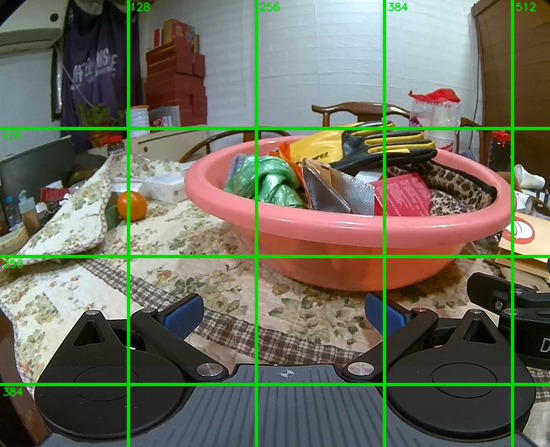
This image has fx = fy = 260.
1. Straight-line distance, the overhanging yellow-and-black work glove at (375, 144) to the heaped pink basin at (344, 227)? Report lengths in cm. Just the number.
19.0
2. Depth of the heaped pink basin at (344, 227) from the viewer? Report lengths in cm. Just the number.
12.0
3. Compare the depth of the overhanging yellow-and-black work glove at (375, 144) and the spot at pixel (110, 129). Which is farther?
spot at pixel (110, 129)
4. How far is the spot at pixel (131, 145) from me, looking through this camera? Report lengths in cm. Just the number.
95.4
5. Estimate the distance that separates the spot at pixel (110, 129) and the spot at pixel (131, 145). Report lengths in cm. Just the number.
32.3
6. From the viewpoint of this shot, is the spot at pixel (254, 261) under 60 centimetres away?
Yes
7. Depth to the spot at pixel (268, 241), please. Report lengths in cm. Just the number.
17.9
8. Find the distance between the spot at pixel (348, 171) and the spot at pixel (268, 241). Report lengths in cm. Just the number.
12.5
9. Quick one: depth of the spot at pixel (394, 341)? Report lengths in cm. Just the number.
7.3
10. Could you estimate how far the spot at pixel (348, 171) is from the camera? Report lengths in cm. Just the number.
25.2
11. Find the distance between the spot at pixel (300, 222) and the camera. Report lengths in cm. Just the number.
12.6
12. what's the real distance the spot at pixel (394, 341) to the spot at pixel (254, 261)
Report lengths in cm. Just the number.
21.1
